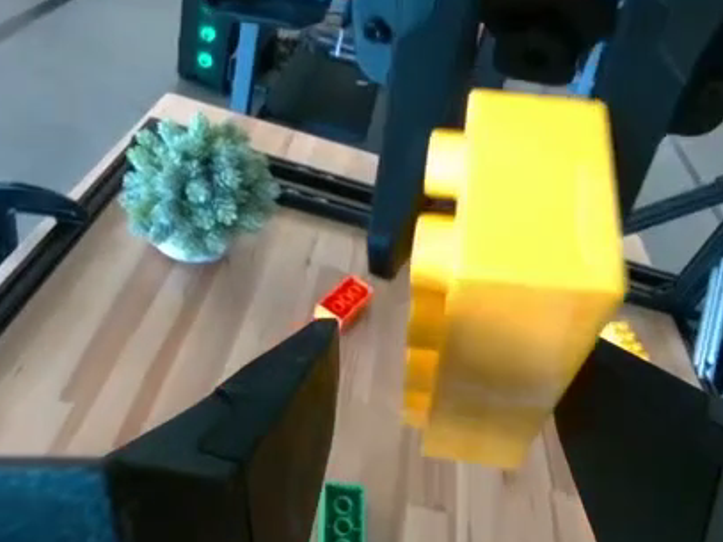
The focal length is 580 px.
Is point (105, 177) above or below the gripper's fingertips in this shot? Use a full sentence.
Point (105, 177) appears above the gripper's fingertips in the shot.
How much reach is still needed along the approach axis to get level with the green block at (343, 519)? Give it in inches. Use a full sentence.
To be level with the green block at (343, 519), the gripper must still advance 9.4 in.
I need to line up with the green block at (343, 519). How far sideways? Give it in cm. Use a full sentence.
In the left-right direction, the green block at (343, 519) is displaced from the claw by 5.4 cm to the left.
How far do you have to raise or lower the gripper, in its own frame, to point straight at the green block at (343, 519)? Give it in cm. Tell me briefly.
Move the gripper 28.4 cm down.
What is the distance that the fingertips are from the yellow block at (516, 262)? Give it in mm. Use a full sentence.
The yellow block at (516, 262) lies roughly 45 mm from the fingertips.
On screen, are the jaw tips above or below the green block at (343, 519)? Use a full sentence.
In the picture, the jaw tips are above the green block at (343, 519).
